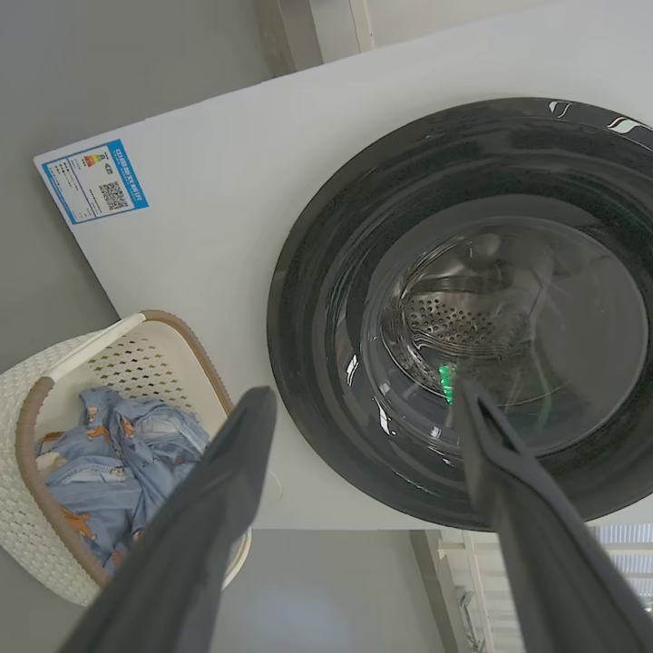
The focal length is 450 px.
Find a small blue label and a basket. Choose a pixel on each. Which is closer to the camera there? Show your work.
Small blue label: at (97, 189), depth ≈ 43.7 cm
Basket: at (141, 356), depth ≈ 49.0 cm
Comparison: 43.7 < 49.0
Closer: small blue label
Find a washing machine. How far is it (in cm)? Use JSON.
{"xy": [516, 205], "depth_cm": 38.5}
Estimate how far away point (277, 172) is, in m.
0.40
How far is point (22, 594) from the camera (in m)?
0.39
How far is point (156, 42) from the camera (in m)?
0.65
